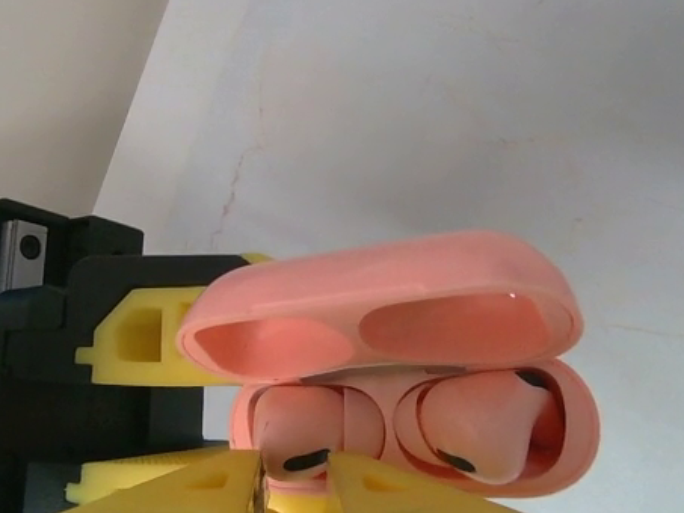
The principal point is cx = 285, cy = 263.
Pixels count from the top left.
1. Using the camera axes x right, y up, z backward, what are the x, y, z coordinates of the earbud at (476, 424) in inches?
[1.1, -0.9, -3.3]
2. What would the coordinates of the lid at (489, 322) be in the camera's reference frame (x right, y up, z backward), in inches?
[1.1, -0.3, -3.3]
